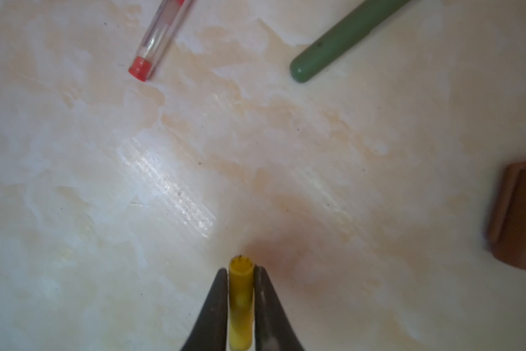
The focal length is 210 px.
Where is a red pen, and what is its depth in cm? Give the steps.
Position in the image: (171, 10)
Endpoints: (151, 21), (173, 32)
Size in the image = √((173 - 151)² + (32 - 21)²) = 25 px
Actual size ≈ 1.1 cm
Distance from the camera = focal length × actual size / size in the image = 210 × 1.1 / 25 = 9.2 cm
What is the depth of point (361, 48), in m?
0.089
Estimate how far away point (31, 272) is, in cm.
12.4
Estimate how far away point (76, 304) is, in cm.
12.4
